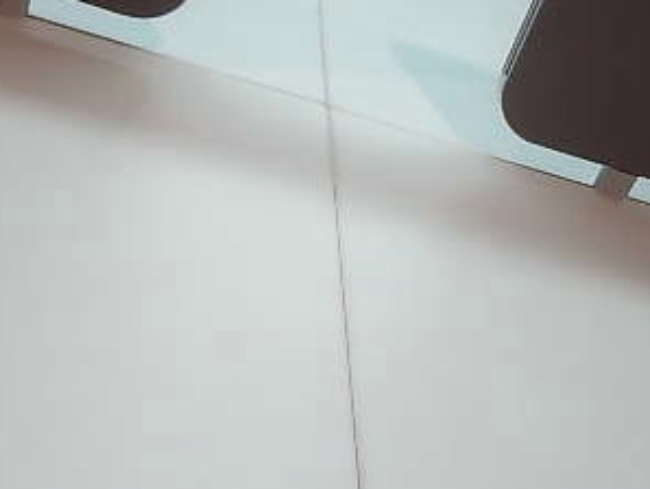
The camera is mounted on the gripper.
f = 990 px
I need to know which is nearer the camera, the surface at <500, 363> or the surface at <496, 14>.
the surface at <500, 363>
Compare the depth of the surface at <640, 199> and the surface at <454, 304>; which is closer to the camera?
the surface at <454, 304>
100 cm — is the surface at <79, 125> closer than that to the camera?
yes
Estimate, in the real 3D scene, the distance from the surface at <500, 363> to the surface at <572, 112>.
around 24.6 cm
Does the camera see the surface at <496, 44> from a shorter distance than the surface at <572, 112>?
no
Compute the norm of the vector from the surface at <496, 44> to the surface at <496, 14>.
around 11.3 cm
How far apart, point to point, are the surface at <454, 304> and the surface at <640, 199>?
around 26.1 cm
